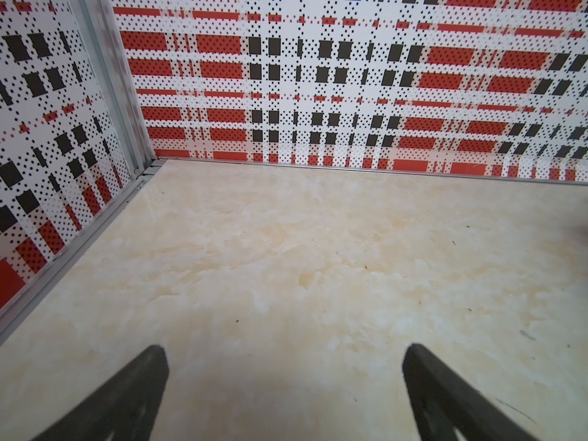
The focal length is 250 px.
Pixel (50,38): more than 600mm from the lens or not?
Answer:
no
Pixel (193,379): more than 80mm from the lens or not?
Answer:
yes
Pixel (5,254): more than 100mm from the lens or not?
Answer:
yes
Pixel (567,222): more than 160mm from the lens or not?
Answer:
yes
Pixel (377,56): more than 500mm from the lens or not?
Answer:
no
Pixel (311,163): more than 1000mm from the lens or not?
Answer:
no
